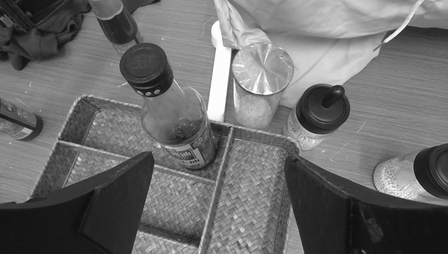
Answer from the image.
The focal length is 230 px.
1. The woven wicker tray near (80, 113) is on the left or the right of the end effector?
To grasp the woven wicker tray near (80, 113), the jaws have to slide left.
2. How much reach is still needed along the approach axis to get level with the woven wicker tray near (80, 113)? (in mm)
The forward distance from the fingertips along the tool axis to the woven wicker tray near (80, 113) is 174 mm.
